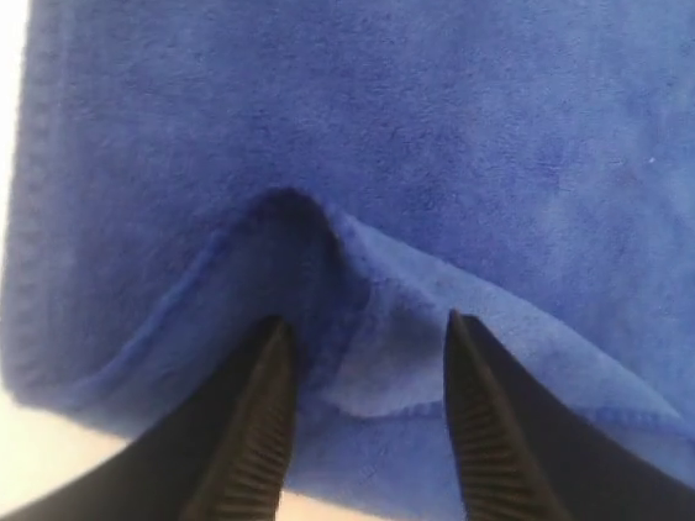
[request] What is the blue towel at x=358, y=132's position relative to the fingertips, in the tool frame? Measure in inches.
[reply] Left: 0.1 inches, then up: 1.5 inches, then forward: 1.3 inches.
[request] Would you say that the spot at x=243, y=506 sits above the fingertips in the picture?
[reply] No.
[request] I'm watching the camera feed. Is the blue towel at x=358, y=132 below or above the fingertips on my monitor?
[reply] Above.
